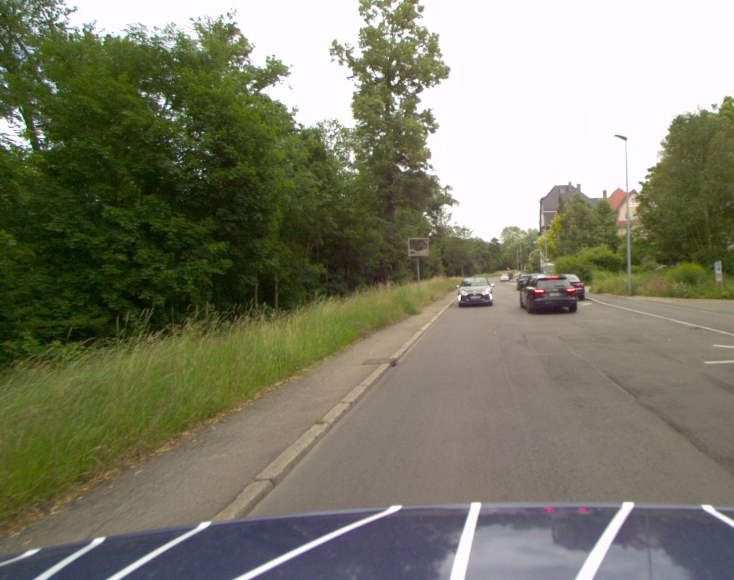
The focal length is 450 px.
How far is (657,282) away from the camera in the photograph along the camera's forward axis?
1932 centimetres

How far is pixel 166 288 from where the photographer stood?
17021 mm

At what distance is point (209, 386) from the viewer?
6159mm

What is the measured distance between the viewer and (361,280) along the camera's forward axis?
38.9 meters

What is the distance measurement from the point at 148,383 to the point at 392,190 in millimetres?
23498

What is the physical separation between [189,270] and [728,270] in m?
23.9

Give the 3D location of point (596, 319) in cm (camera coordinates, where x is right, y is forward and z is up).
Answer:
(731, 1313, -99)

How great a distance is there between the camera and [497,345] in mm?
9962

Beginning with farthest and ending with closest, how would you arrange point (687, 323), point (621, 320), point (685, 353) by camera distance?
point (621, 320), point (687, 323), point (685, 353)

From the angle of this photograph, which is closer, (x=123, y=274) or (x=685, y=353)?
(x=685, y=353)

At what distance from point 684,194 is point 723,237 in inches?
118

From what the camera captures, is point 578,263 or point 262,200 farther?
point 578,263

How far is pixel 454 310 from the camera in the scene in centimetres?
2090

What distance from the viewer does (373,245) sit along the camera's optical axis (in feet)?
134

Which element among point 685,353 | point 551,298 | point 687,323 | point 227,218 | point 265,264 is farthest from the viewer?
point 265,264

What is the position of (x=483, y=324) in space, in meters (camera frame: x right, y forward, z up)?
(3.91, 14.48, -1.15)

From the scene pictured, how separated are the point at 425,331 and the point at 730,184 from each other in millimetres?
16785

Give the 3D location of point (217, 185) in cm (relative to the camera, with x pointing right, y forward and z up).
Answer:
(-507, 1803, 379)

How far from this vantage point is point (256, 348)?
8.52 m

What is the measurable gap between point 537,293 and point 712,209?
43.4 feet

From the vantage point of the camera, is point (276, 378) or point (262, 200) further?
point (262, 200)

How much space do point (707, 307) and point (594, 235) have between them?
4020 cm

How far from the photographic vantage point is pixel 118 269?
16666mm
